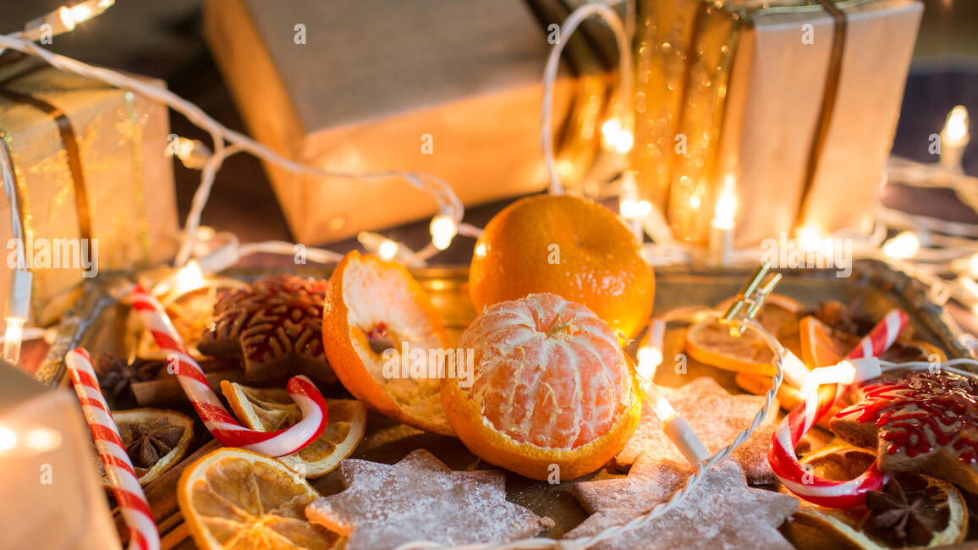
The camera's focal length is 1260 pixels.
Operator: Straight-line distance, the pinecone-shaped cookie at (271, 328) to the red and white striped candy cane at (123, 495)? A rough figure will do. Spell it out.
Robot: eight centimetres
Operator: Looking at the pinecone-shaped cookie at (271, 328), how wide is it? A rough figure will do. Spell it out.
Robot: four centimetres
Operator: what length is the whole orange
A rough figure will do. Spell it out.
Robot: six centimetres
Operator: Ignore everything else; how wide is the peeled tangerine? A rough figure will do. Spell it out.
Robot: six centimetres
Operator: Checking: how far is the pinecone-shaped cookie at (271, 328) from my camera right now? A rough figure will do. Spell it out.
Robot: forty-one centimetres
